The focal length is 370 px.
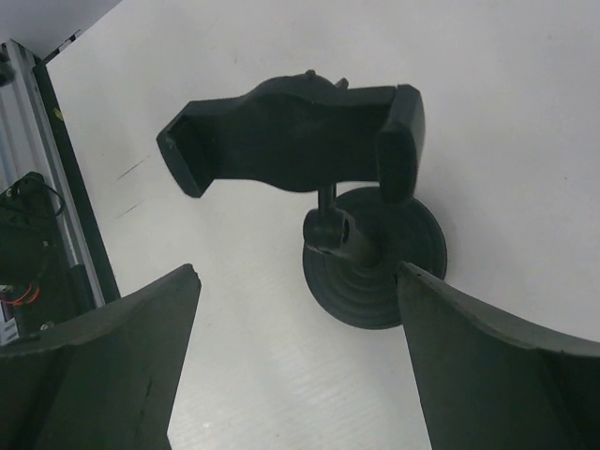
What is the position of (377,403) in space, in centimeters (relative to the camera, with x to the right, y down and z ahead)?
(5.7, 13.1, 27.4)

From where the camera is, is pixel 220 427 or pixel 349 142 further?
pixel 220 427

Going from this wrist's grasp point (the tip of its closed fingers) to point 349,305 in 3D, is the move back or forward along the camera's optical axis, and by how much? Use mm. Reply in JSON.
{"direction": "forward", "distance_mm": 134}

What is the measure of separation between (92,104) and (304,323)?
0.352 metres

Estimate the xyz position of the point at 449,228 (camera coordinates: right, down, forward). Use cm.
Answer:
(11.3, -0.1, 27.7)

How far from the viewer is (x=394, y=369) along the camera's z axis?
0.274 metres

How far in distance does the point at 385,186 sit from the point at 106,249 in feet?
1.192

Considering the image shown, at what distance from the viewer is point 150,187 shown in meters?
0.374

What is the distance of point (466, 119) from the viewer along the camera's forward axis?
28.5cm

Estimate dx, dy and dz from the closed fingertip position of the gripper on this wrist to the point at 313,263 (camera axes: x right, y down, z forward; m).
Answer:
(0.011, 0.010, 0.147)

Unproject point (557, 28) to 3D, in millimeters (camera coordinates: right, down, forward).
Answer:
(194, -153, 275)

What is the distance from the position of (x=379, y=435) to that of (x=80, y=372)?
0.839ft

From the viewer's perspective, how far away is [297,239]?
0.314m

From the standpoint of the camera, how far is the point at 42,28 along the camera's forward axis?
0.485 meters

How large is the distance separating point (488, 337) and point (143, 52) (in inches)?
17.81

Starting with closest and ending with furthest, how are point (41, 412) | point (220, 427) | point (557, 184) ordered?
point (41, 412)
point (557, 184)
point (220, 427)

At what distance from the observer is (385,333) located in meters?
0.280

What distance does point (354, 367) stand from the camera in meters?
0.283

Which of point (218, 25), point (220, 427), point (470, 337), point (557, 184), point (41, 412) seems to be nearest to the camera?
point (41, 412)

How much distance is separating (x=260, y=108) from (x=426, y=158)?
216 millimetres

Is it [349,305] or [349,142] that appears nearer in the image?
[349,142]

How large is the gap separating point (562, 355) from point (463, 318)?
0.106ft

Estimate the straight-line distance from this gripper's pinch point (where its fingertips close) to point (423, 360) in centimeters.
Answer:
5.7

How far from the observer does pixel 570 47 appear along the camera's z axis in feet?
0.885

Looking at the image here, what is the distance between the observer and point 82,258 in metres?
0.386

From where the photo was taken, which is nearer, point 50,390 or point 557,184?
point 50,390

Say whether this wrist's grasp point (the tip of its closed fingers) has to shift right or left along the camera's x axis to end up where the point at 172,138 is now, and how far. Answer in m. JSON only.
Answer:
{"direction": "left", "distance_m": 0.037}
